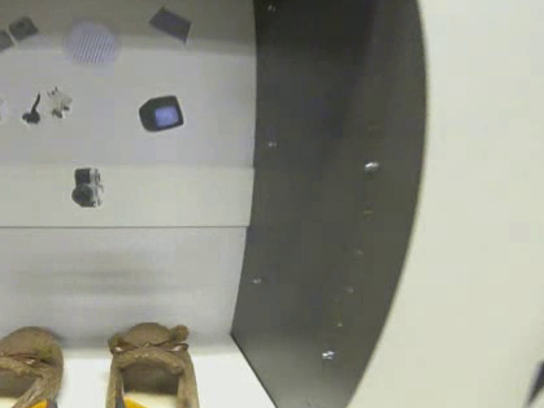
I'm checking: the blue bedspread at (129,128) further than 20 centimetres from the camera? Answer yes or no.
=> not in this picture
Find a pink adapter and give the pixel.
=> not visible
